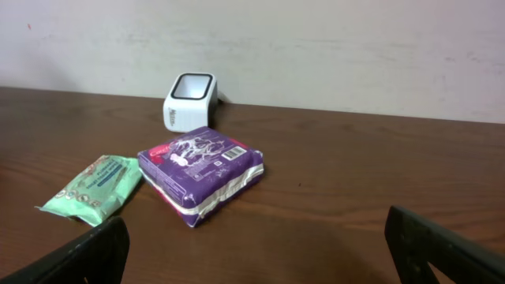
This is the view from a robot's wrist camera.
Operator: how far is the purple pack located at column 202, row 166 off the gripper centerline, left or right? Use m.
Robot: left by 0.059 m
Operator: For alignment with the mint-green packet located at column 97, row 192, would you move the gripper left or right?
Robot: left
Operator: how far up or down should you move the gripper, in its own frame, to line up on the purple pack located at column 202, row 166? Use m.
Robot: down by 0.086 m
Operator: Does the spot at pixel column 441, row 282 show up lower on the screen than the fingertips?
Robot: yes
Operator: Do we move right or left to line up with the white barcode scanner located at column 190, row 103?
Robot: left
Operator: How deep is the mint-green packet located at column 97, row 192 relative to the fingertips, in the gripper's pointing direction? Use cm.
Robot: about 18.6 cm
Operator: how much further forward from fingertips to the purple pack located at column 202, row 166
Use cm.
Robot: about 19.7 cm
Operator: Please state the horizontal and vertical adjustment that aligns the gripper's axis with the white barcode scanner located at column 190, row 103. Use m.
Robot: left by 0.112 m; down by 0.061 m
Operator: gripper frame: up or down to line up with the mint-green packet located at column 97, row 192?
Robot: down
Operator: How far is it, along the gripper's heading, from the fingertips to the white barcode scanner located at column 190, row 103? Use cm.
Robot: about 38.3 cm
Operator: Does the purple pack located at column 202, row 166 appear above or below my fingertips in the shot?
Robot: above
